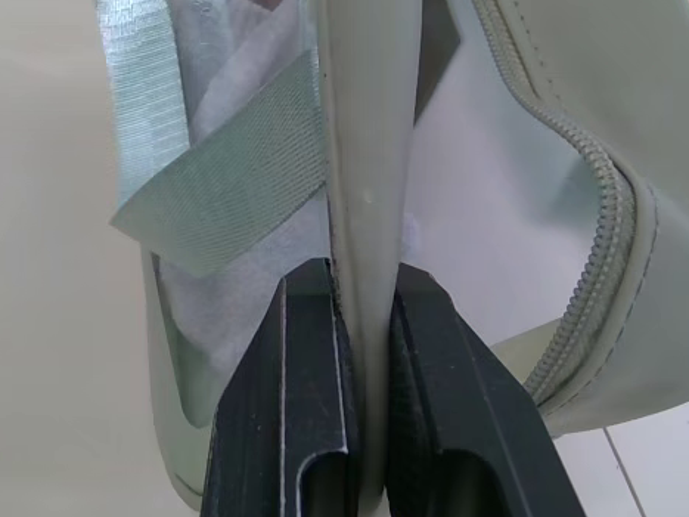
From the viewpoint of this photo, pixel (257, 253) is 0.134 m away.
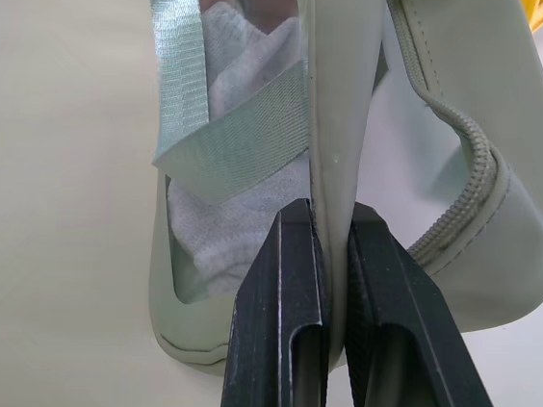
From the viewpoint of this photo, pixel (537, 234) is 0.082 m away.
